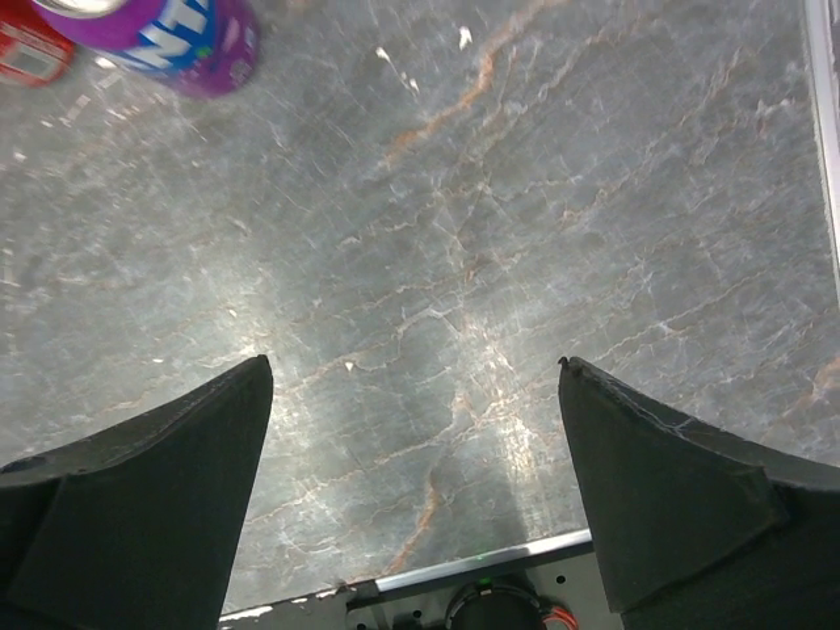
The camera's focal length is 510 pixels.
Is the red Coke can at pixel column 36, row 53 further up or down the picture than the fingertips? Up
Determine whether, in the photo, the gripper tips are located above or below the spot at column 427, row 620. Above
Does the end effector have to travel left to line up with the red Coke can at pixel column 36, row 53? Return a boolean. True
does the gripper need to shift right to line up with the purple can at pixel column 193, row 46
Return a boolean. False
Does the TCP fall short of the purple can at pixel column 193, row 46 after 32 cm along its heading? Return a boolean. False
